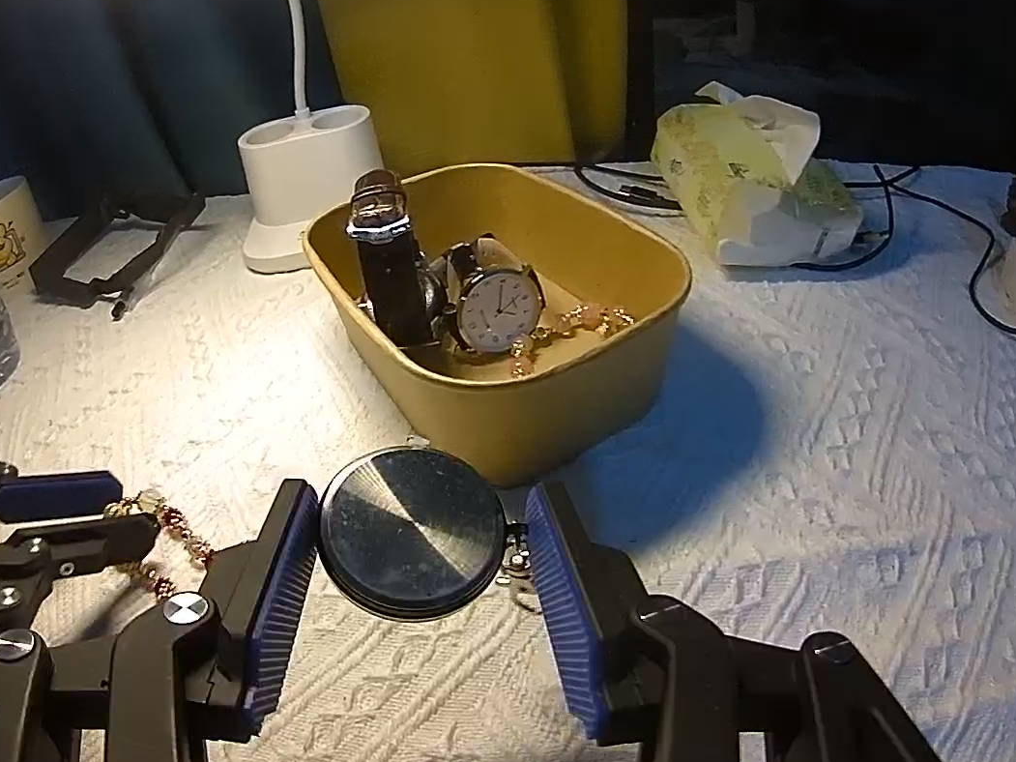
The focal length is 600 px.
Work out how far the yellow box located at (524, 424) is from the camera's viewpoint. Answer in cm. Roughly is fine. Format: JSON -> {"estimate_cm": 18}
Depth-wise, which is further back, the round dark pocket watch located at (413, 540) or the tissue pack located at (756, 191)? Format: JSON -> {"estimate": "tissue pack"}
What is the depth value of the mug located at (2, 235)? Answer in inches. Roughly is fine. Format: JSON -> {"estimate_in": 15}
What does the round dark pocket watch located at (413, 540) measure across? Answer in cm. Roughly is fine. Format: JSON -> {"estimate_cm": 4}
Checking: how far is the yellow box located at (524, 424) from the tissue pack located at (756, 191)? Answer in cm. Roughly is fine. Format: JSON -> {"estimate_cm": 18}
